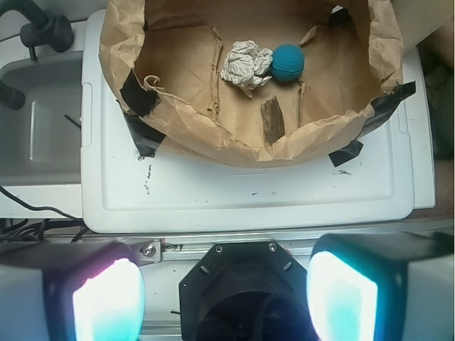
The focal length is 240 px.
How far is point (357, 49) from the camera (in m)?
0.259
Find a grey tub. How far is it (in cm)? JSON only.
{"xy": [35, 121], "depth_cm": 34.5}
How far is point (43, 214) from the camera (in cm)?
29.1
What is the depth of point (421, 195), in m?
0.277
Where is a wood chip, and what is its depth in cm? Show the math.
Pixel: (272, 119)
Edge pixels: (263, 122), (283, 120)
Size in the image = sqrt((283 - 263)**2 + (122 - 120)**2) = 20 px
Real size ~ 2.3 cm
Distance from the camera = focal length * real size / size in the image = 240 * 2.3 / 20 = 27.6 cm
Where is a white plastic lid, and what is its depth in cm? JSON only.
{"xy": [248, 192], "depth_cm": 28.0}
